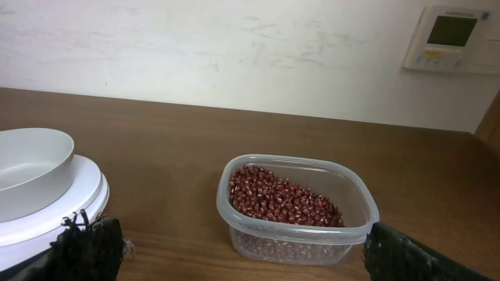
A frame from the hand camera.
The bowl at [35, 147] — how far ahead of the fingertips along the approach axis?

20.0 centimeters

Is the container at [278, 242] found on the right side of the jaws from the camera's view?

yes

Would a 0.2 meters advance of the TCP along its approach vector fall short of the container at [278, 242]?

no

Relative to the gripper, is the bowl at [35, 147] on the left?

yes

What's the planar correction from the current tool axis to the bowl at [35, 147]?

left: 26.0 centimeters and down: 6.5 centimeters

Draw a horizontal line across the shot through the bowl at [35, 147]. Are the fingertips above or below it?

below

